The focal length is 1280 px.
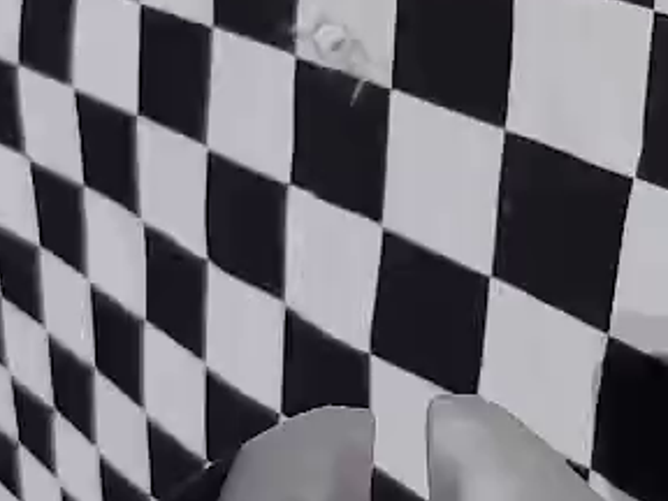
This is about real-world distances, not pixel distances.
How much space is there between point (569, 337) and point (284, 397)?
0.062 metres

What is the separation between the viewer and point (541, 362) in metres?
0.161

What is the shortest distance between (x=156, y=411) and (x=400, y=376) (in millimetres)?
72

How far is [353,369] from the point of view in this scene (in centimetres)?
19.0

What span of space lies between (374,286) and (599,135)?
0.048 metres

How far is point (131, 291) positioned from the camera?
0.234m

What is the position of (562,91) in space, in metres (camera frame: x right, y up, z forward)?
(0.027, 0.019, 0.147)

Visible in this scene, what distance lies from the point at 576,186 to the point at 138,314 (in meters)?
0.109

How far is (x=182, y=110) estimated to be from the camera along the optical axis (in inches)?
8.13

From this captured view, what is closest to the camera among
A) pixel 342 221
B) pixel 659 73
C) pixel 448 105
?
pixel 659 73

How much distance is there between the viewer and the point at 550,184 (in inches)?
5.99

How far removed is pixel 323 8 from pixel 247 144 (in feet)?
0.097

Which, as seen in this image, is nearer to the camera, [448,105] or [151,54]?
[448,105]

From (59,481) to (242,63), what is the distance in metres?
0.134

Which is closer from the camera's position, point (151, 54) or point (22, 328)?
point (151, 54)

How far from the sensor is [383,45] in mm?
168

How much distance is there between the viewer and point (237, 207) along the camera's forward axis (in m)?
0.201

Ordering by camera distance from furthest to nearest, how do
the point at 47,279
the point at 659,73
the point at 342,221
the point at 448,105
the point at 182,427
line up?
the point at 47,279 > the point at 182,427 > the point at 342,221 > the point at 448,105 > the point at 659,73

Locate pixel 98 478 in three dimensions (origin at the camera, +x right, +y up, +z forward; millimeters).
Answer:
(-51, -49, 267)

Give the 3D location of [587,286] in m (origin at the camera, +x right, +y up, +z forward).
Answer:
(0.031, -0.004, 0.152)

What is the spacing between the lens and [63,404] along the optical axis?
0.271 m

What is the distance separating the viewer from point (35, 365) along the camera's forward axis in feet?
0.911

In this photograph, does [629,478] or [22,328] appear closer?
[629,478]
